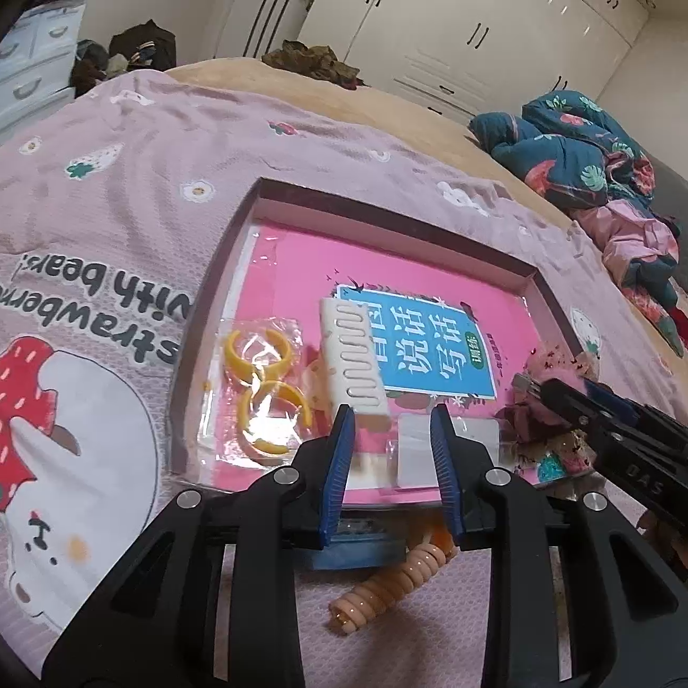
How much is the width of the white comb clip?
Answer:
Measured across, the white comb clip comes to 2.5cm.
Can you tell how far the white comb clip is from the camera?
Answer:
Seen from the camera, the white comb clip lies at a depth of 14.7cm.
